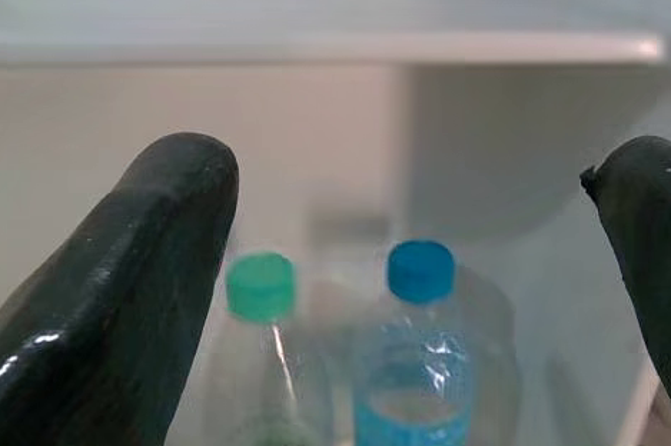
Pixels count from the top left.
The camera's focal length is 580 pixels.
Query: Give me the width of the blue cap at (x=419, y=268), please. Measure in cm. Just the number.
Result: 2.6
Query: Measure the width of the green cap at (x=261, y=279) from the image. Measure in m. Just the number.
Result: 0.029
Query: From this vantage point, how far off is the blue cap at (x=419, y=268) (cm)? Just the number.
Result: 23.6
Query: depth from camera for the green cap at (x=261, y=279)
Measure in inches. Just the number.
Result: 9.9
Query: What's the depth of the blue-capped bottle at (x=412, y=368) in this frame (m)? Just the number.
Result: 0.254
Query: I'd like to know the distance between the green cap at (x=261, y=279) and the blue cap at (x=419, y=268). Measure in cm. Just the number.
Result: 7.0
